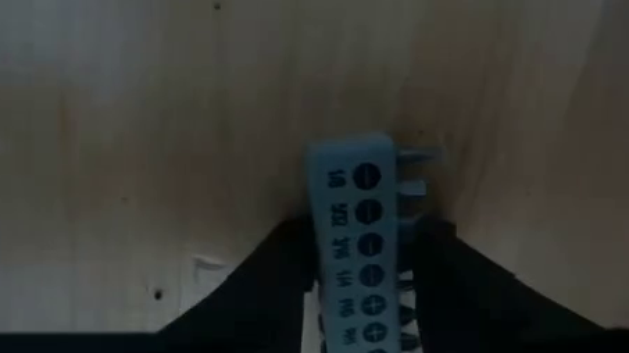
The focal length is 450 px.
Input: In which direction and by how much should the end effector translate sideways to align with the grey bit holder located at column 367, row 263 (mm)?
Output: right: 2
